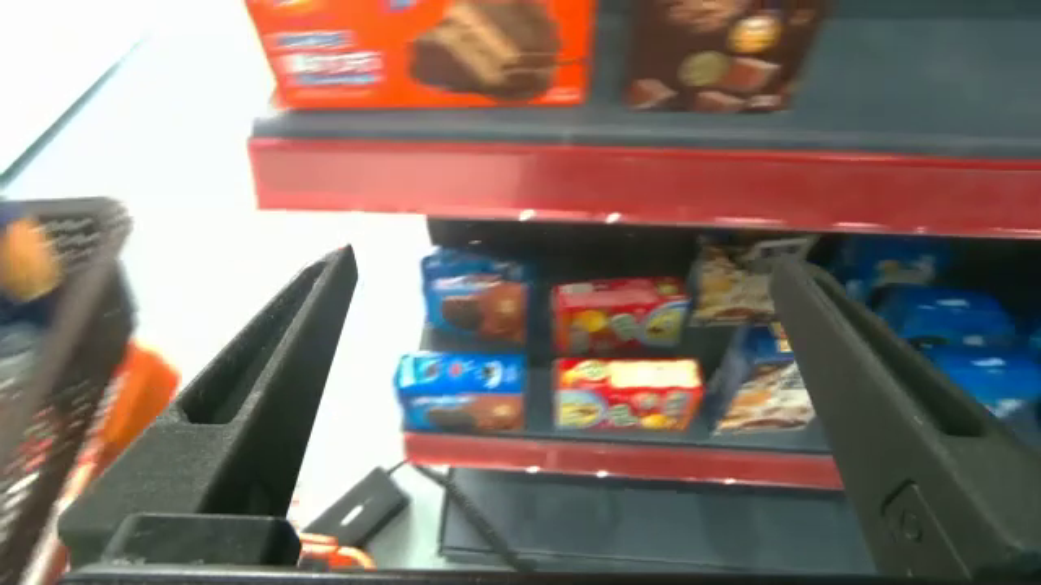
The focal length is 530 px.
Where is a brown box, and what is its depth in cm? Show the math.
Position in the image: (721, 49)
Edges: (631, 56), (805, 56)
Apparent size = 805 - 631 = 174 px
Actual size: about 8.3 cm
Depth = focal length * actual size / apparent size = 530 * 8.3 / 174 = 25.3 cm
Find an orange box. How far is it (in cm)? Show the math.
Position in the image: (363, 54)
Edges: (265, 54), (589, 54)
Apparent size = 589 - 265 = 324 px
Actual size: about 16.3 cm
Depth = focal length * actual size / apparent size = 530 * 16.3 / 324 = 26.7 cm
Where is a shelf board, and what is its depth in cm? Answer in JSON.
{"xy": [905, 140], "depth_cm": 26.7}
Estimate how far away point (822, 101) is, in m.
0.288
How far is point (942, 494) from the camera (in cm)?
7.6
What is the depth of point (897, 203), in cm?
27.2
